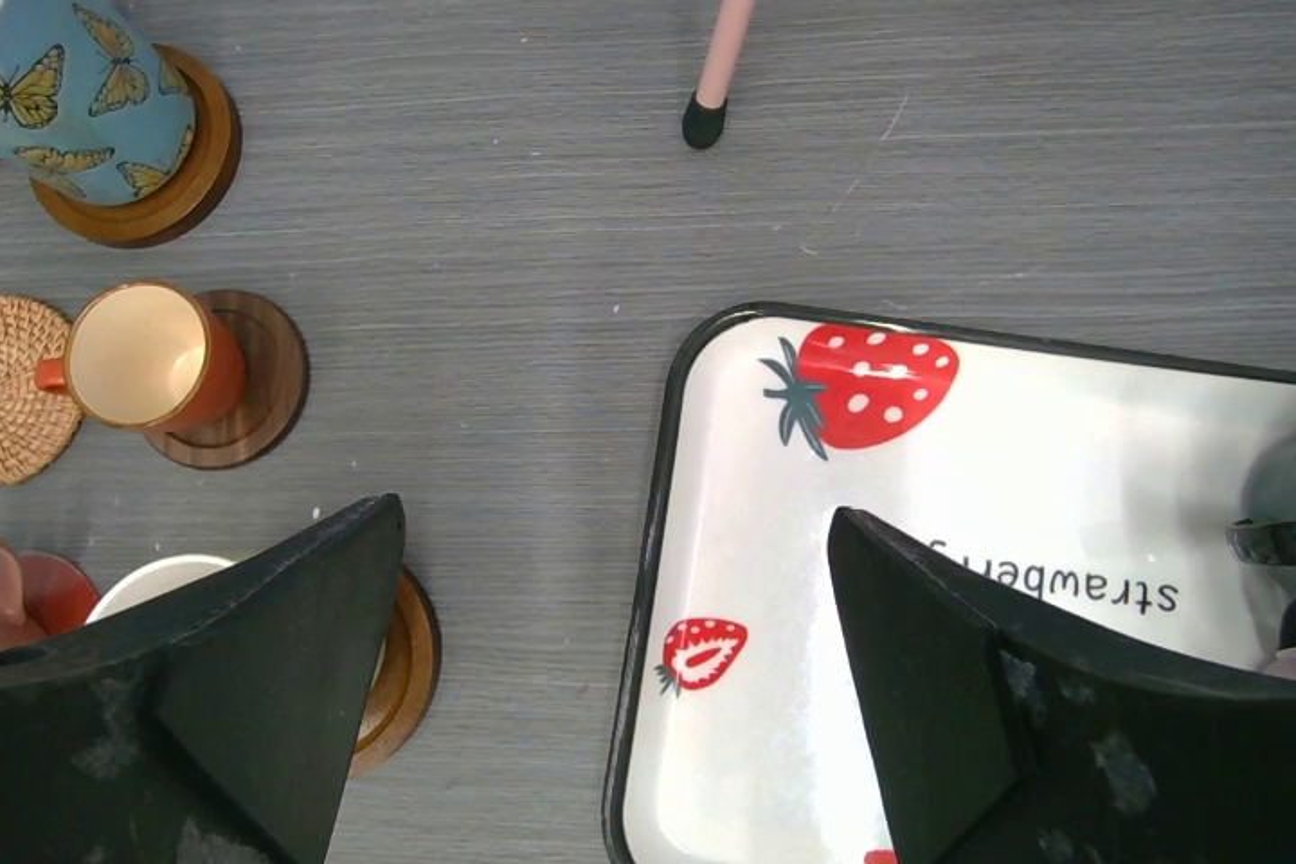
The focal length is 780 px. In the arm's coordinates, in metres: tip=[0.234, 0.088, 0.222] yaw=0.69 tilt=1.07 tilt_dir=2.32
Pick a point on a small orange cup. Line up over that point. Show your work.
Small orange cup: at (150, 368)
Going straight down, the gripper lands at: (661, 556)
Error right in the picture ~ -0.210 m
Error up in the picture ~ 0.075 m
Picture right, in the arm's axes = (cos(yaw), sin(yaw)) = (cos(0.69), sin(0.69)) = (0.771, 0.637)
Picture up, in the arm's axes = (-sin(yaw), cos(yaw)) = (-0.637, 0.771)
Move = error right * picture right + error up * picture up = -0.210 * (0.771, 0.637) + 0.075 * (-0.637, 0.771) = (-0.210, -0.076) m
New position = tip + move = (0.234, 0.088) + (-0.210, -0.076) = (0.024, 0.012) m
Length of the move = sqrt((-0.210)**2 + (-0.076)**2) = 0.223 m
Lined up to begin with (within 0.02 m)? 0.223 >= 0.02, so no
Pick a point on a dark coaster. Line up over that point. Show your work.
Dark coaster: at (229, 441)
Going straight down, the gripper lands at: (661, 556)
Error right in the picture ~ -0.206 m
Error up in the picture ~ 0.053 m
Picture right, in the arm's axes = (cos(yaw), sin(yaw)) = (cos(0.69), sin(0.69)) = (0.771, 0.637)
Picture up, in the arm's axes = (-sin(yaw), cos(yaw)) = (-0.637, 0.771)
Move = error right * picture right + error up * picture up = -0.206 * (0.771, 0.637) + 0.053 * (-0.637, 0.771) = (-0.193, -0.090) m
New position = tip + move = (0.234, 0.088) + (-0.193, -0.090) = (0.041, -0.002) m
Length of the move = sqrt((-0.193)**2 + (-0.090)**2) = 0.213 m
Lined up to begin with (within 0.02 m)? 0.213 >= 0.02, so no
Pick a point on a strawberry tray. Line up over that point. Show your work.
Strawberry tray: at (1046, 454)
Going straight down, the gripper lands at: (661, 556)
Error right in the picture ~ 0.173 m
Error up in the picture ~ 0.045 m
Picture right, in the arm's axes = (cos(yaw), sin(yaw)) = (cos(0.69), sin(0.69)) = (0.771, 0.637)
Picture up, in the arm's axes = (-sin(yaw), cos(yaw)) = (-0.637, 0.771)
Move = error right * picture right + error up * picture up = 0.173 * (0.771, 0.637) + 0.045 * (-0.637, 0.771) = (0.105, 0.145) m
New position = tip + move = (0.234, 0.088) + (0.105, 0.145) = (0.339, 0.233) m
Length of the move = sqrt(0.105**2 + 0.145**2) = 0.179 m
Lined up to begin with (within 0.02 m)? 0.179 >= 0.02, so no
